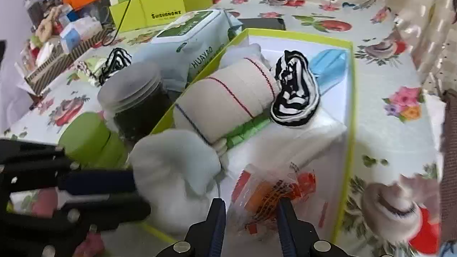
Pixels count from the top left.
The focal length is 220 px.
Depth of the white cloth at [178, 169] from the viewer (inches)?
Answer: Approx. 5.3 inches
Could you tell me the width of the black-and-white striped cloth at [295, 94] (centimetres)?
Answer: Approx. 3.2 centimetres
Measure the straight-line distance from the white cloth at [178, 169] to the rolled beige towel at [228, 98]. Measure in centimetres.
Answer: Approx. 6.0 centimetres
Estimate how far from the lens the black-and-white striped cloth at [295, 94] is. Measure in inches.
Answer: Approx. 6.4 inches
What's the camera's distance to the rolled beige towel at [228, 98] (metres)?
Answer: Approx. 0.151 metres
